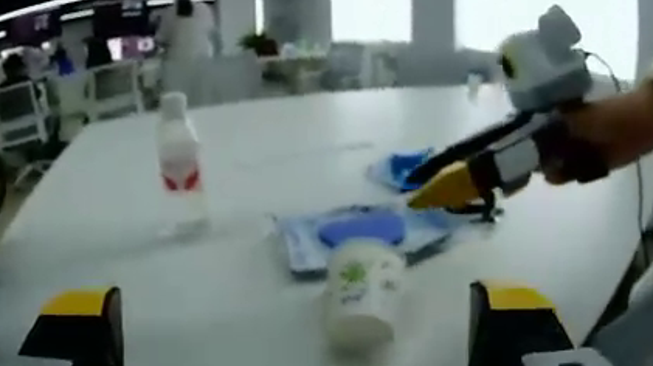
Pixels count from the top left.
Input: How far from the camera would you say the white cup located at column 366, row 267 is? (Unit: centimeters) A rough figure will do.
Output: 25 centimeters
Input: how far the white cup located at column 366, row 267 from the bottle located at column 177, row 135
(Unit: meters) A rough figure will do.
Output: 0.25 meters
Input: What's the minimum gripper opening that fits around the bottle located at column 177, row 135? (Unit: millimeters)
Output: 47 millimeters
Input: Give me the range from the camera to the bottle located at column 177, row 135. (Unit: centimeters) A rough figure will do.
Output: 37 centimeters
